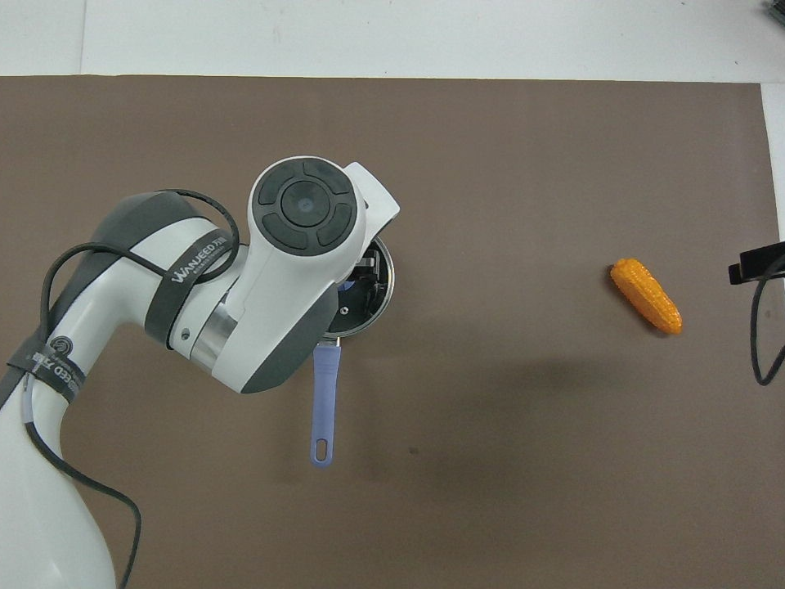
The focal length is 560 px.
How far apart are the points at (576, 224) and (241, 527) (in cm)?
70.0
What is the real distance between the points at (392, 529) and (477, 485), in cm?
14.4
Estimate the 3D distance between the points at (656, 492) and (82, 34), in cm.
116.8
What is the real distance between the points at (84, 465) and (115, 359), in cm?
16.2
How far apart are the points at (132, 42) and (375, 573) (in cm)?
92.8
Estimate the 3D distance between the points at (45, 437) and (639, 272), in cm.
83.4
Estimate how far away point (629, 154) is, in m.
0.922
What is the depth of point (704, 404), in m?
0.859
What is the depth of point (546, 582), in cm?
82.6
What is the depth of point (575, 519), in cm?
84.3
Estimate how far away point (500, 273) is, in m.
0.889
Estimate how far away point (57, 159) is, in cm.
90.1
